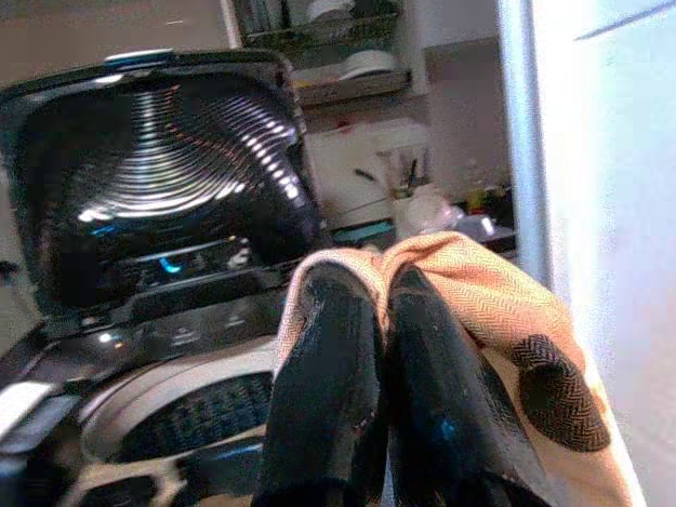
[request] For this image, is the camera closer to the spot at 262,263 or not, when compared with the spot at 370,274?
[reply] Nope
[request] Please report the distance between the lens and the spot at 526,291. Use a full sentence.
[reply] The spot at 526,291 sits 9.4cm from the camera.
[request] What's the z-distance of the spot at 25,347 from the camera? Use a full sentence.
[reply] Seen from the camera, the spot at 25,347 lies at a depth of 62.8cm.
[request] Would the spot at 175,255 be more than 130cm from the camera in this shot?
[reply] Nope
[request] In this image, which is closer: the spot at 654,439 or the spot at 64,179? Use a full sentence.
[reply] Of the spot at 654,439 and the spot at 64,179, the shallower in depth is the spot at 654,439.
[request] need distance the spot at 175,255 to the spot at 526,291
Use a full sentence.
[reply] Between the spot at 175,255 and the spot at 526,291, the distance is 69.6cm.
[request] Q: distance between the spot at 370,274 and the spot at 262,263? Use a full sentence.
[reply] Going straight from the spot at 370,274 to the spot at 262,263 covers 67.1cm.
